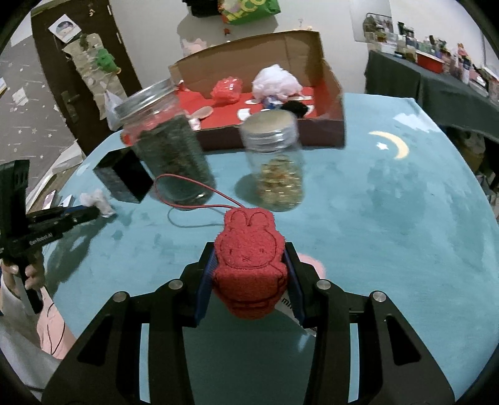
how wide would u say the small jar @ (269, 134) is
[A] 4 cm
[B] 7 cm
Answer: [A] 4 cm
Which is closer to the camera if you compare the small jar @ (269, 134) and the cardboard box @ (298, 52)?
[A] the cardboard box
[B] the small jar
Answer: [B] the small jar
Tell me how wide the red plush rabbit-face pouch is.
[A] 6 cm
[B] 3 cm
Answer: [B] 3 cm
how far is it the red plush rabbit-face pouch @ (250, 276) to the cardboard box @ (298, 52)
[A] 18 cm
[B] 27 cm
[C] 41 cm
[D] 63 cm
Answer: [C] 41 cm
